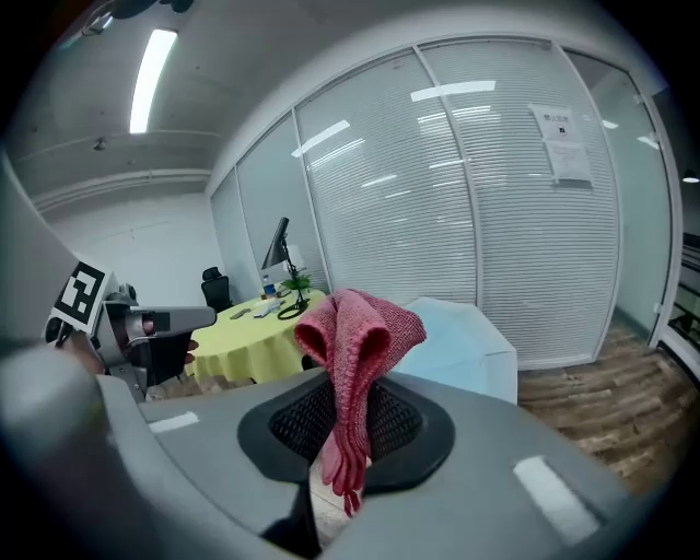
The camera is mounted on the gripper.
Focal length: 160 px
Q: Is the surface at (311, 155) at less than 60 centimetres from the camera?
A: no
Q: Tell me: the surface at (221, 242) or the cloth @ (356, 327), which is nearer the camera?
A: the cloth @ (356, 327)
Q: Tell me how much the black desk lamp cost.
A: I can't tell the lamp's price from this photo.
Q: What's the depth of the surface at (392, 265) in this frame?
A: 119.1 centimetres
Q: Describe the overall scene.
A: A wide fisheye view shows an indoor room with glass partition walls covered in fine horizontal stripes and a wood-look floor. A gripper in the foreground holds a reddish cloth, and behind it is a table with a yellow-green tablecloth, a black lamp and some small items. Another gripper device with a black-and-white marker is visible on the left.
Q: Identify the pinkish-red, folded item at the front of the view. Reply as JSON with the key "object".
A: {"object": "cloth"}
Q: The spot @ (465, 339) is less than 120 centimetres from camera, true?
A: yes
